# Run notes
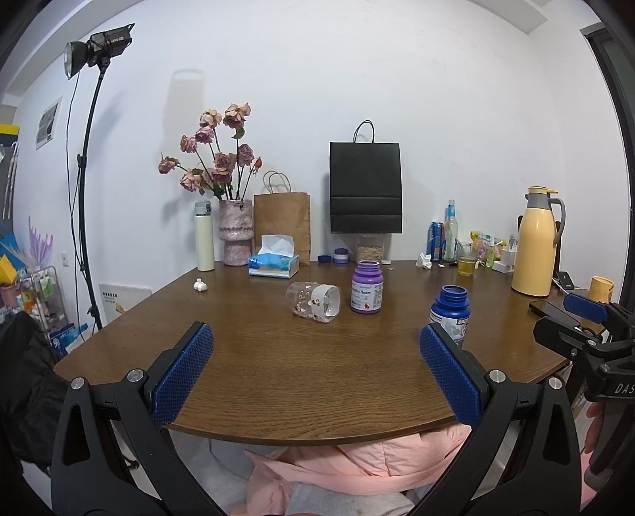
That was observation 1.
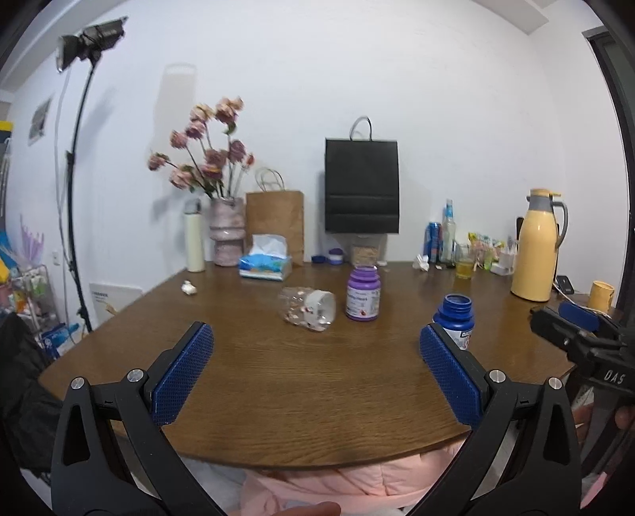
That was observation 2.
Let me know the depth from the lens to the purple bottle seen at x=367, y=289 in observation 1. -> About 46.2 cm.
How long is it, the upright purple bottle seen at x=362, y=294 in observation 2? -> Looks like 10.5 cm.
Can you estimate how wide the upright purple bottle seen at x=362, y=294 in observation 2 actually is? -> Around 6.3 cm across.
